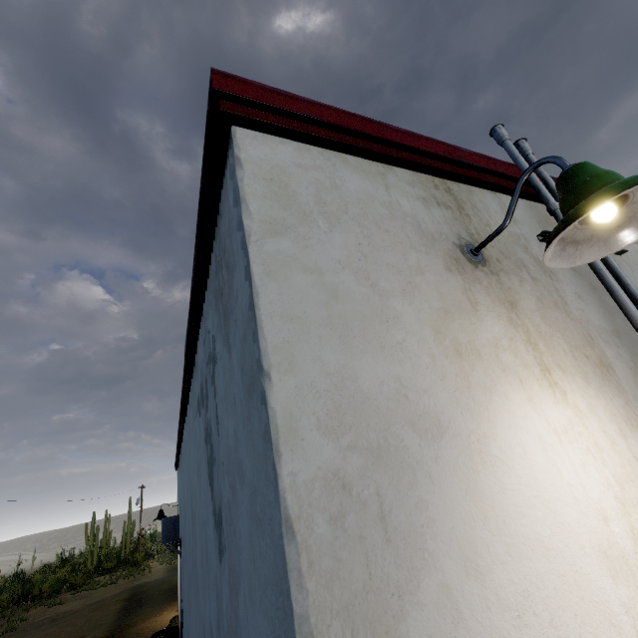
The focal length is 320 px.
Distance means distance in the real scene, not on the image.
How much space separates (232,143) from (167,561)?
45.1 meters

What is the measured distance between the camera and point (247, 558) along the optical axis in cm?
109

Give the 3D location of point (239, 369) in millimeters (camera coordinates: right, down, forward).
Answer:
(-305, 194, 1229)

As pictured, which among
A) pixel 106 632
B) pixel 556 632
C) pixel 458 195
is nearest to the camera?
pixel 556 632

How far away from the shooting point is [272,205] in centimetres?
126

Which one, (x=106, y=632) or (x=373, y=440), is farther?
(x=106, y=632)

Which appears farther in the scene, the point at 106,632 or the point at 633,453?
the point at 106,632

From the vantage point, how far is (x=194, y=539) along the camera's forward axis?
341 centimetres

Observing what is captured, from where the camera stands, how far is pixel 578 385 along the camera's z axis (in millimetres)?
1422

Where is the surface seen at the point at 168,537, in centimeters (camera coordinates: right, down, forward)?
(-353, 515, 751)

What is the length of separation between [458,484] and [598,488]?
0.64 metres

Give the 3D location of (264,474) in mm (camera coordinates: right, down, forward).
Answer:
(-153, 436, 896)

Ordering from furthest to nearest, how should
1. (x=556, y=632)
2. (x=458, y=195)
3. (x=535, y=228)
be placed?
(x=535, y=228) > (x=458, y=195) > (x=556, y=632)

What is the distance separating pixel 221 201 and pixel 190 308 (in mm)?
1360

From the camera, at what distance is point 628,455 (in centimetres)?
131

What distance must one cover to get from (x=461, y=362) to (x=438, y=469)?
1.40 ft

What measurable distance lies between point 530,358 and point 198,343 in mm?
2651

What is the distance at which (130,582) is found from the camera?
2538 cm

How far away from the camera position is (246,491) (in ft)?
3.63

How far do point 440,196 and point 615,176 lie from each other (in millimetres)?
826

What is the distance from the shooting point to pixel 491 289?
60.7 inches

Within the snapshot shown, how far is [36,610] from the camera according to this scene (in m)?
22.2

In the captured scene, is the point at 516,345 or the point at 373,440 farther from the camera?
the point at 516,345
